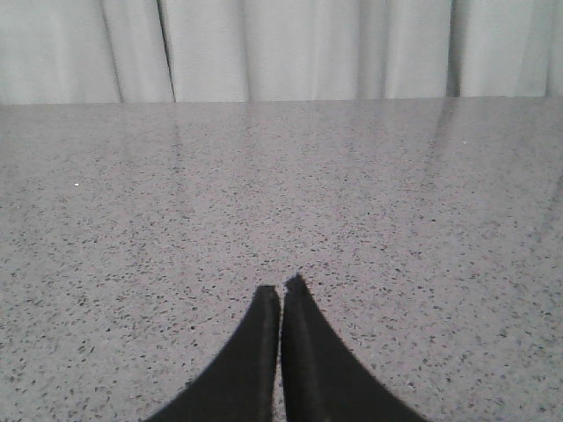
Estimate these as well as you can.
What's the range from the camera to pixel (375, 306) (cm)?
23.5
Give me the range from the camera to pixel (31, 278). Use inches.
10.1
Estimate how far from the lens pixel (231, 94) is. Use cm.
62.0
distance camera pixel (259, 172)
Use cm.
39.7
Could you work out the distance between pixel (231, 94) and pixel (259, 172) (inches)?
10.2
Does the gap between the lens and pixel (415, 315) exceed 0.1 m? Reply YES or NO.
YES
